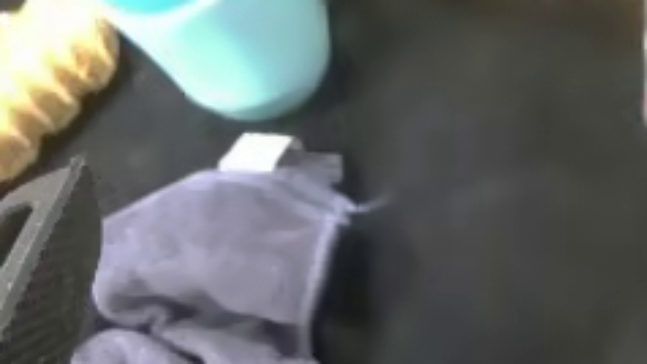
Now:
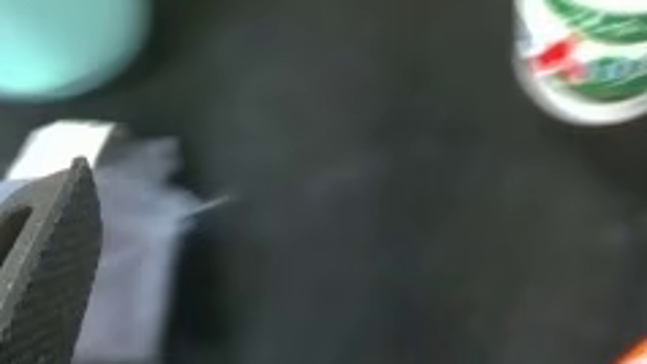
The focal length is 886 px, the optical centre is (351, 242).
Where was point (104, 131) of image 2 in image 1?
[283, 144]
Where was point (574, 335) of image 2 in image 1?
out of view
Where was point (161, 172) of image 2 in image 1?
[327, 179]
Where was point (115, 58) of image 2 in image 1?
[300, 90]
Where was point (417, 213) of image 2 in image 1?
[543, 229]
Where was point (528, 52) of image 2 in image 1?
out of view
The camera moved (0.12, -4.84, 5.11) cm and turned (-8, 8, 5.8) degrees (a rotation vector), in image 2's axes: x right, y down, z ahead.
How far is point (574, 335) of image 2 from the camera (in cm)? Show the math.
Same point in image 1: out of view, so can't triangulate
Depth by eye ≈ 27.5 cm
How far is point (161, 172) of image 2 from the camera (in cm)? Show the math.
Same point in image 1: (327, 179)
Lens distortion: small
Corrected for the turn = (327, 179) rotated by (8, -8, -5.8) degrees = (187, 60)
Shift in y = 60 - 172 = -112 px
Pixels from centre = 60 - 242 = -182 px
Depth = (focal length · move down - pixels from centre · move ahead) / shift = (886 · (-4.84) - (-182) · 5.11) / (-112) = (-4288.24 - (-930.02)) / (-112) = -3358.22 / (-112) = 30.0 cm
